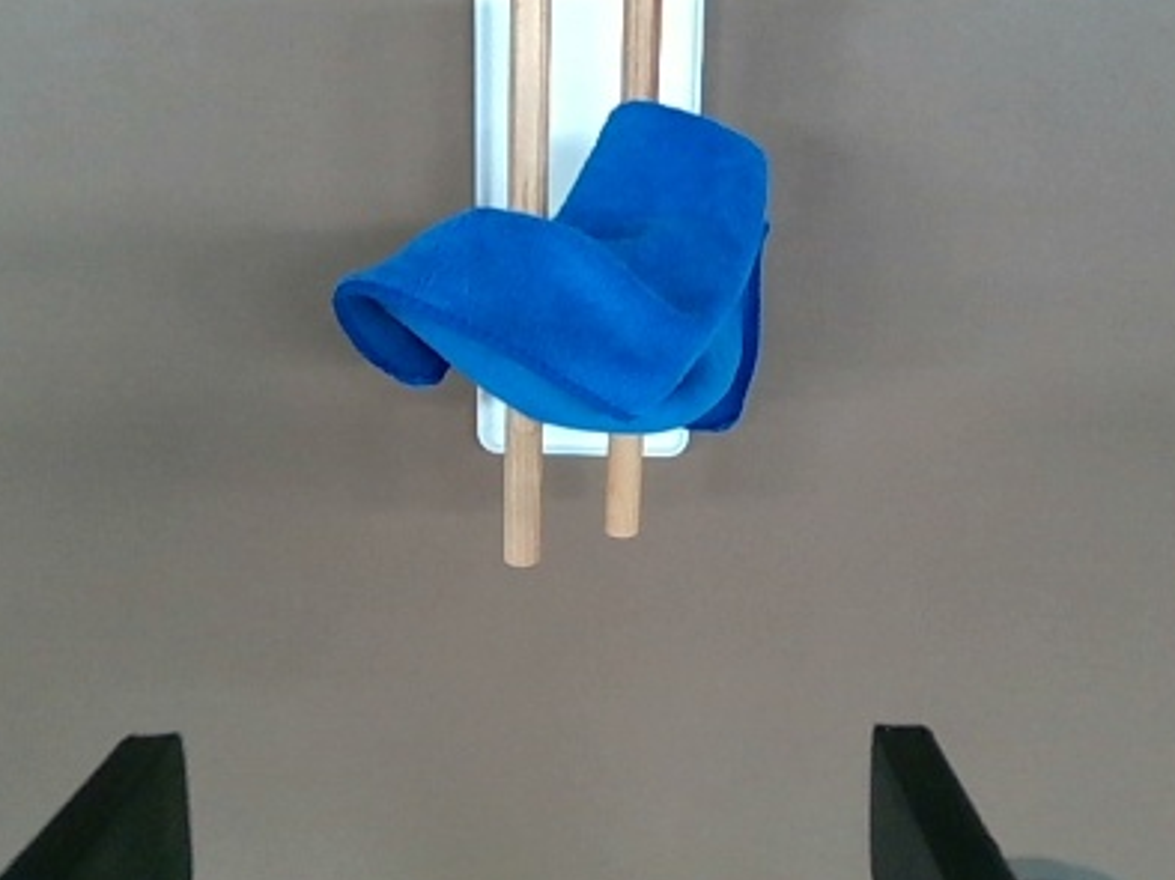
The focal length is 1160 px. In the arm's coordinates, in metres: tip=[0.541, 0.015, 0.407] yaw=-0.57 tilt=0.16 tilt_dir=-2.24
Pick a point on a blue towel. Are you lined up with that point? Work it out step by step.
Blue towel: at (609, 317)
Going straight down, the gripper lands at: (588, 330)
Gap right in the picture ≈ 0.007 m
Gap up in the picture ≈ 0.003 m
Picture right, in the arm's axes = (cos(yaw), sin(yaw)) = (cos(-0.57), sin(-0.57)) = (0.842, -0.540)
Picture up, in the arm's axes = (-sin(yaw), cos(yaw)) = (0.540, 0.842)
Move = gap right · picture right + gap up · picture up = 0.007 · (0.842, -0.540) + 0.003 · (0.540, 0.842) = (0.008, -0.001) m
Goal = tip + move = (0.541, 0.015) + (0.008, -0.001) = (0.549, 0.014) m
Length of the move = √(0.008² + (-0.001)²) = 0.008 m
Lined up (within 0.02 m)? 0.008 < 0.02, so yes
